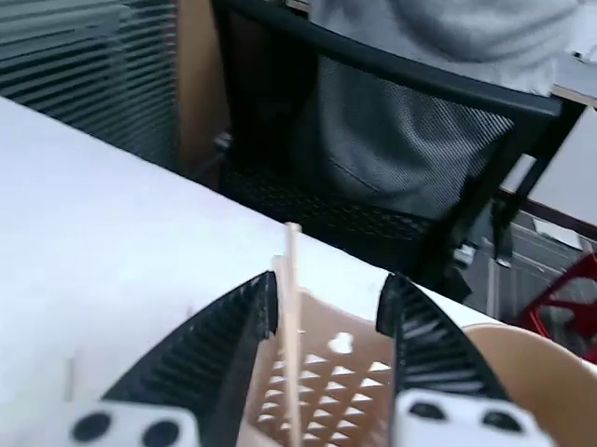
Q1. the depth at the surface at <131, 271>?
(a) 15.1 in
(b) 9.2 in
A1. a

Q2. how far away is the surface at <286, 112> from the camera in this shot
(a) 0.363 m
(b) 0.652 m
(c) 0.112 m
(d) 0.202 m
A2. b

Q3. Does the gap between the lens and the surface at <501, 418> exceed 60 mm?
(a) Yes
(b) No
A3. a

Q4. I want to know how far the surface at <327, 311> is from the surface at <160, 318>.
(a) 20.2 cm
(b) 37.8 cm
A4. a

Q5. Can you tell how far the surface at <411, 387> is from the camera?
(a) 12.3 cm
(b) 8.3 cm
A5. b

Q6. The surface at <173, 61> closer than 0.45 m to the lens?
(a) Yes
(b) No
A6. b

